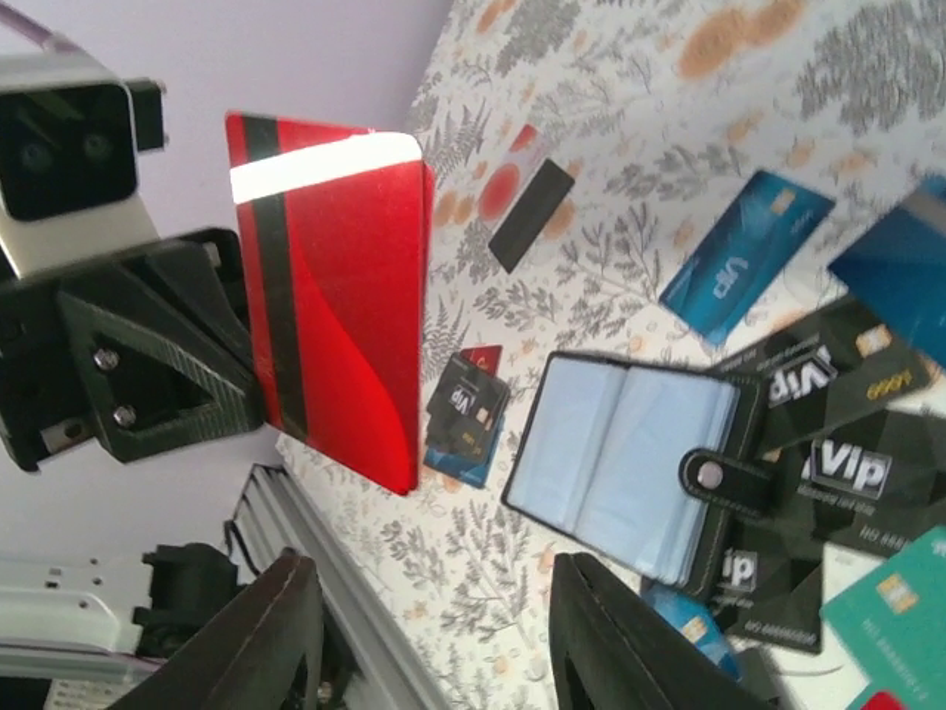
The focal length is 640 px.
[request] If the arm slides the propped-up red card at (330, 181) to the left in the image, does that move it toward or away from the blue card at (775, 213)?
A. toward
B. away from
[reply] B
[request] A bar sliding in from the left side of the image would reach which one last, the blue card at (775, 213) or the propped-up red card at (330, 181)?
A. the blue card
B. the propped-up red card
[reply] A
[request] Suppose a depth sensor's output is colored so far things are bright and near things are dark. Which of the propped-up red card at (330, 181) or the blue card at (775, 213) shows up brighter?
A. the blue card
B. the propped-up red card
[reply] A
